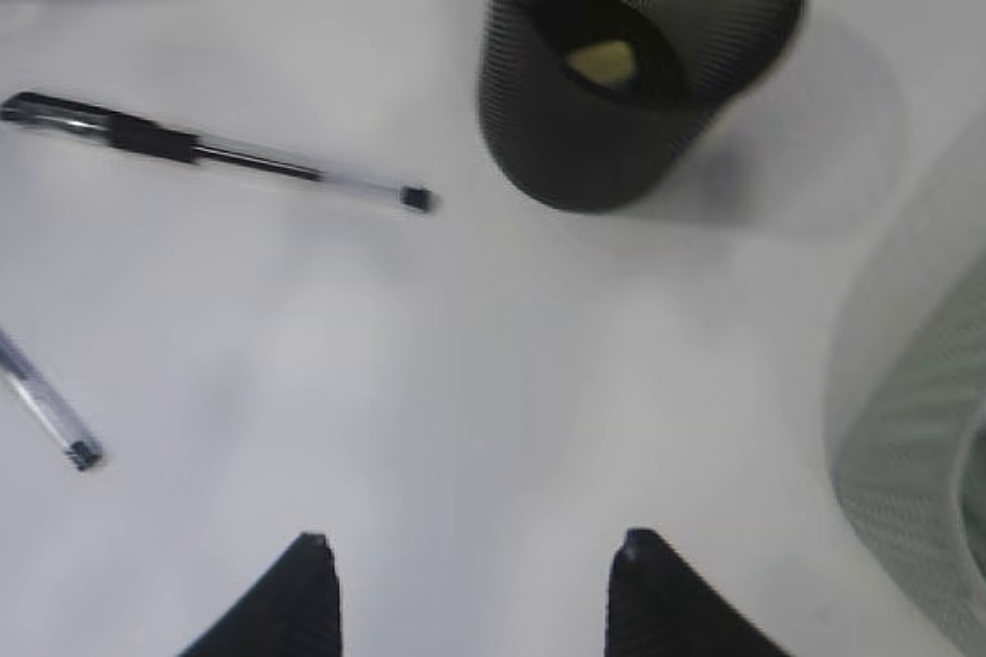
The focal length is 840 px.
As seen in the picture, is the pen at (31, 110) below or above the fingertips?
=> above
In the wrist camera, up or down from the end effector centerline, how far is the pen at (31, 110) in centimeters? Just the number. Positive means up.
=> 3.6
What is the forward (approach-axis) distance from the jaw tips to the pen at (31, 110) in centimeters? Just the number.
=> 21.3
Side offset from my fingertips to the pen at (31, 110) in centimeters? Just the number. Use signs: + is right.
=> -14.9
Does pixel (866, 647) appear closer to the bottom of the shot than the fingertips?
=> yes
